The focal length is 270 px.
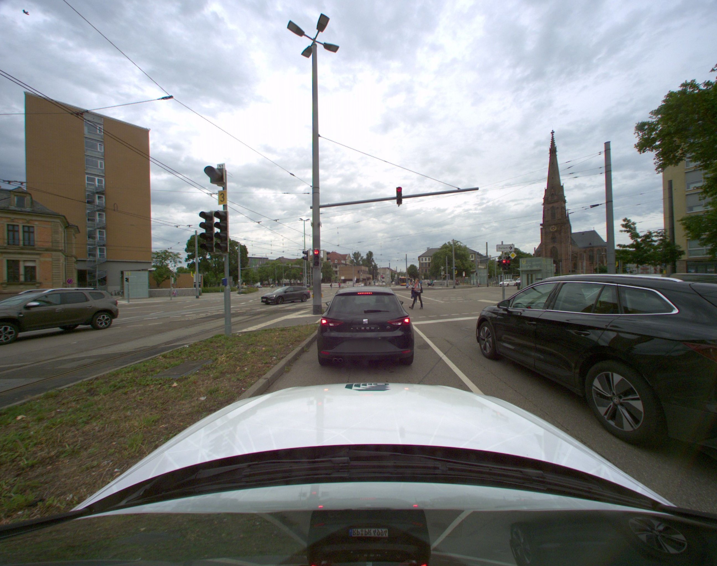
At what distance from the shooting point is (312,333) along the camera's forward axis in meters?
7.32

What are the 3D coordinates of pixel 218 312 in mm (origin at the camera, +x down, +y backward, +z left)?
(1890, -16490, 8914)

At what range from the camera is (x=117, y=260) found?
5810 cm

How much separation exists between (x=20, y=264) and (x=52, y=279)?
812cm

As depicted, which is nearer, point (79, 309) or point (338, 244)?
point (79, 309)

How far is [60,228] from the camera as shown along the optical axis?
35.8 metres

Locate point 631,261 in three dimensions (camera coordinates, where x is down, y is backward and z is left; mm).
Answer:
(-1498, -20892, -20845)

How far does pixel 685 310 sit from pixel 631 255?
25.4 meters

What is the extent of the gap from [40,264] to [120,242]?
29.9 metres

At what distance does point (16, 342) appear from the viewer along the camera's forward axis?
849 cm

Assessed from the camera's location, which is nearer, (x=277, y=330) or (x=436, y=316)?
(x=277, y=330)

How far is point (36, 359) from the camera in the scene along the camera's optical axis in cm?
600

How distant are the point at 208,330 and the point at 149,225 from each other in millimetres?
69995

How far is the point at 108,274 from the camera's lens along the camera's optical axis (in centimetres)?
5728

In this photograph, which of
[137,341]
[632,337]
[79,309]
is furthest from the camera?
[79,309]

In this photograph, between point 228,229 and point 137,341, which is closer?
point 228,229

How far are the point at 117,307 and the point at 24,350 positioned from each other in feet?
14.5

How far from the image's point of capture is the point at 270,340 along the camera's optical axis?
6592 millimetres

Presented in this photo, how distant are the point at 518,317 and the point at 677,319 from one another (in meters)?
1.97

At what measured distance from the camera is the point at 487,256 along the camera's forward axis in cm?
5178

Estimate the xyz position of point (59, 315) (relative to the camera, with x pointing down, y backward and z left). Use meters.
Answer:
(1.17, -9.43, 10.68)

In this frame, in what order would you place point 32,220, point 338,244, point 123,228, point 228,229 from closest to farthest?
1. point 228,229
2. point 338,244
3. point 32,220
4. point 123,228

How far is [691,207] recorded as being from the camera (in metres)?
33.8
